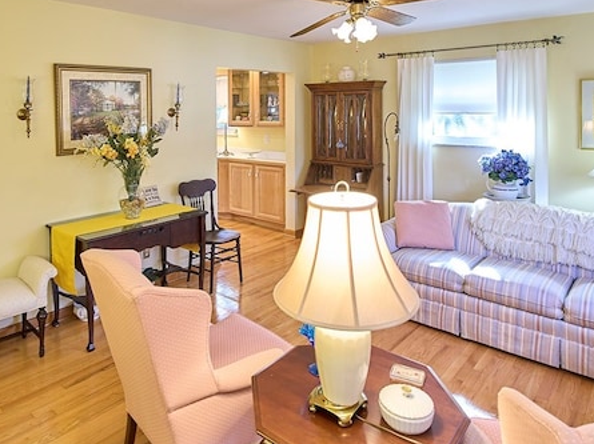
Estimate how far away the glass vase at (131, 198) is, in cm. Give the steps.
Endpoints: (132, 177), (131, 219)
Real size ≈ 34.4 cm
Size in pixels = √((132 - 131)² + (219 - 177)²) = 42 px
Focal length ≈ 480 px
Distance from the camera = focal length · real size / size in pixels = 480 · 34.4 / 42 = 393.1 cm
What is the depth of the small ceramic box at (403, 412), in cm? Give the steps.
Endpoints: (379, 409), (434, 409)
Real size ≈ 17.0 cm
Size in pixels = 434 - 379 = 55 px
Distance from the camera = focal length · real size / size in pixels = 480 · 17.0 / 55 = 148.4 cm
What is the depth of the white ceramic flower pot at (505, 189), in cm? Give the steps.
Endpoints: (486, 189), (520, 191)
Real size ≈ 30.6 cm
Size in pixels = √((520 - 486)² + (191 - 189)²) = 34 px
Distance from the camera = focal length · real size / size in pixels = 480 · 30.6 / 34 = 432.0 cm
